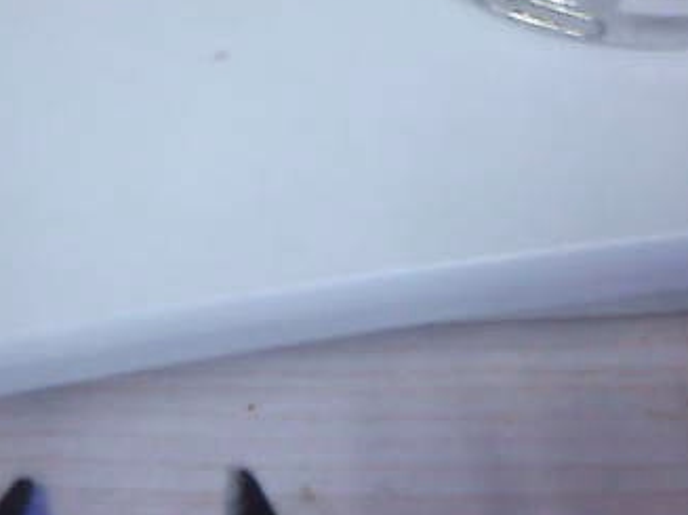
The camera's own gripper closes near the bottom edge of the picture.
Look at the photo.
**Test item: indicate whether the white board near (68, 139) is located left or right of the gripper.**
I'm going with left.

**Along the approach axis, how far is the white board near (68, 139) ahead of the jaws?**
Around 10.8 centimeters forward.

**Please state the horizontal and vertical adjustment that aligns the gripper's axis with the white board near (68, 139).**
Move the gripper 2.6 centimeters left and 2.1 centimeters down.

